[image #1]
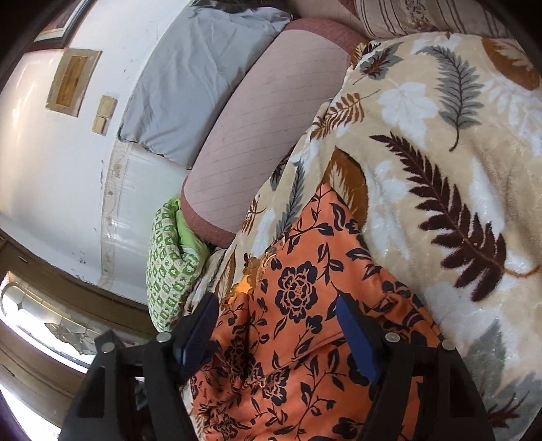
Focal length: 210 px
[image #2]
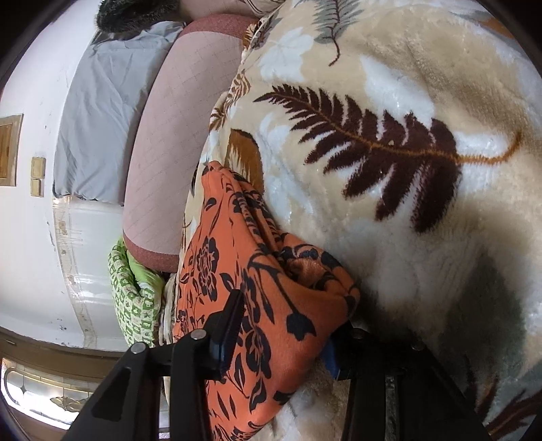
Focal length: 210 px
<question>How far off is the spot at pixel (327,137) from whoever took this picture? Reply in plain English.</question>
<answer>About 107 mm from the camera.</answer>
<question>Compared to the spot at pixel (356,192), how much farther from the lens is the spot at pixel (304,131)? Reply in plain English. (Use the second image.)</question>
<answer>That's about 45 mm.</answer>
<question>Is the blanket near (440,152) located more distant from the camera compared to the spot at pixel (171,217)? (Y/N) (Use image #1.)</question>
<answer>N.</answer>
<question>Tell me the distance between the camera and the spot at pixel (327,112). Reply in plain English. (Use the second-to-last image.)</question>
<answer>Maybe 378 mm.</answer>
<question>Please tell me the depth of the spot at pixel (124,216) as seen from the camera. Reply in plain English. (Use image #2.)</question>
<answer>532 mm.</answer>
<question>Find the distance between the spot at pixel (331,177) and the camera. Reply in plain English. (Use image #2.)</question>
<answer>Close to 96 mm.</answer>
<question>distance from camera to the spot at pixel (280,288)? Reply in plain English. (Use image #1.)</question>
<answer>Its depth is about 274 mm.</answer>
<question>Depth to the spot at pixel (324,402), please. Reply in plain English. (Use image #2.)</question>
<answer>About 90 mm.</answer>
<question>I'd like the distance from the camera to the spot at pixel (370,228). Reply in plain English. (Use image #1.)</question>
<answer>It's 212 mm away.</answer>
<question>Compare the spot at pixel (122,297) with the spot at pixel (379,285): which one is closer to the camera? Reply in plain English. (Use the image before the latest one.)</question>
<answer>The nearer one is the spot at pixel (379,285).</answer>
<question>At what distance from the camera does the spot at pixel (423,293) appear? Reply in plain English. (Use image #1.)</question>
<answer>The camera is 125 mm from the spot at pixel (423,293).</answer>
